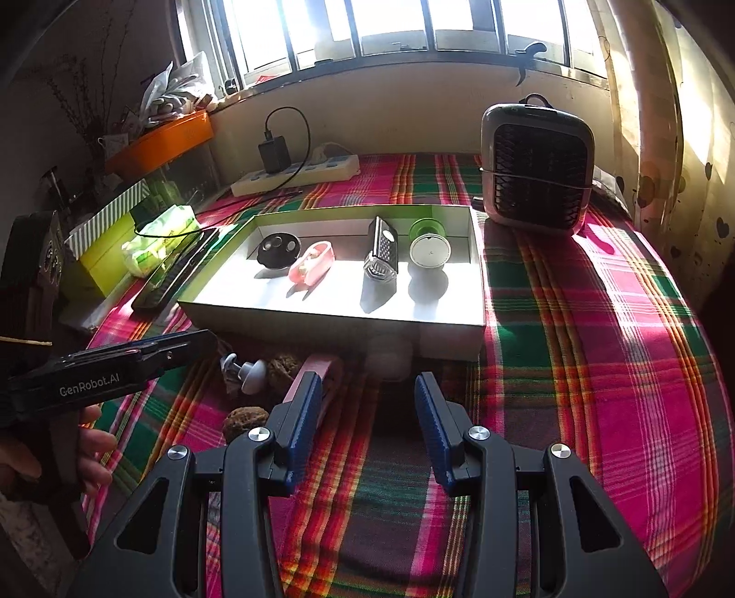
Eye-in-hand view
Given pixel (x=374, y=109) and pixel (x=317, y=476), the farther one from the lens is pixel (x=374, y=109).
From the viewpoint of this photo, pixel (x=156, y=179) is four hundred thirty-one millimetres away.
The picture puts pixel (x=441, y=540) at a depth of one hundred millimetres.
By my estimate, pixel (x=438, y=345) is one hundred sixty-five millimetres from the camera.
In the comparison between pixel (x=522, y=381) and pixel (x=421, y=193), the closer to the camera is pixel (x=522, y=381).
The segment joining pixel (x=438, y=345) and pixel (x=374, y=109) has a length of five hundred three millimetres.
